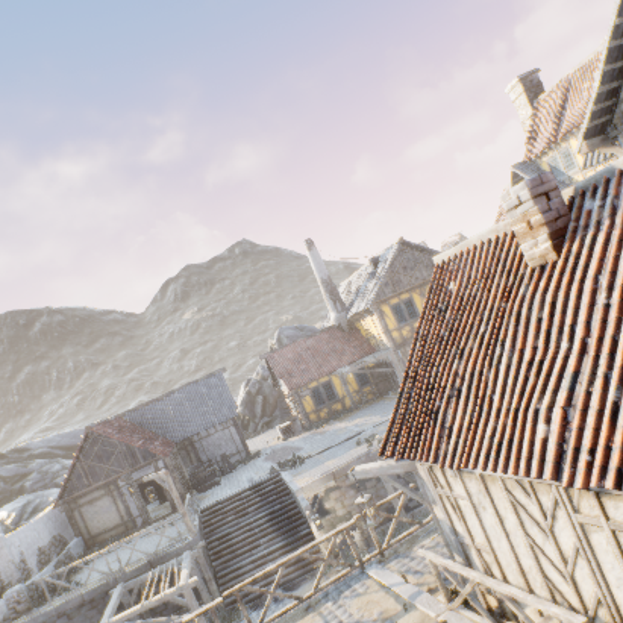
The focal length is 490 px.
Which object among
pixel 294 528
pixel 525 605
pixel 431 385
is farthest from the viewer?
pixel 294 528

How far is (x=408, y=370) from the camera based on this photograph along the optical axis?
9636 mm

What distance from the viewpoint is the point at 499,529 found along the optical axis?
6.97m

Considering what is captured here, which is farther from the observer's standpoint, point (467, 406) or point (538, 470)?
point (467, 406)

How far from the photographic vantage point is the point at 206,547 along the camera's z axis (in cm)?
2032

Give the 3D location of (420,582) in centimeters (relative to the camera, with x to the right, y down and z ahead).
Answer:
(224, 566, 972)

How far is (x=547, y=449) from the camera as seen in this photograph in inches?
231

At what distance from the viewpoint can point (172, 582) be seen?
1803 centimetres

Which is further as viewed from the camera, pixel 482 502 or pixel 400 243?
pixel 400 243

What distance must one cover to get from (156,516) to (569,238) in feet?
81.0

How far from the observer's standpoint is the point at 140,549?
19943mm

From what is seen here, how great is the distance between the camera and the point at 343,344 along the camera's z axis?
34.1m

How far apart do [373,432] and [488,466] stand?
17818 mm

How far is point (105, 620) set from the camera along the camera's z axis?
46.9 ft

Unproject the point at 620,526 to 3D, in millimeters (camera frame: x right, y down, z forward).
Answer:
(3195, 2275, 5133)

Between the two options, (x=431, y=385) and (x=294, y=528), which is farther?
(x=294, y=528)

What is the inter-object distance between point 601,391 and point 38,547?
2352 cm

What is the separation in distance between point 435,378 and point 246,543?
15.9m

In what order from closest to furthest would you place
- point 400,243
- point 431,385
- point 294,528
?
point 431,385
point 294,528
point 400,243

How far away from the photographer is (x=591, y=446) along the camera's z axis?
5375 mm

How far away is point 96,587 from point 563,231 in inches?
775

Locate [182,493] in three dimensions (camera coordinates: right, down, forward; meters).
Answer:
(-6.86, 9.71, 24.27)

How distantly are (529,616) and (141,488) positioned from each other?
88.5 ft
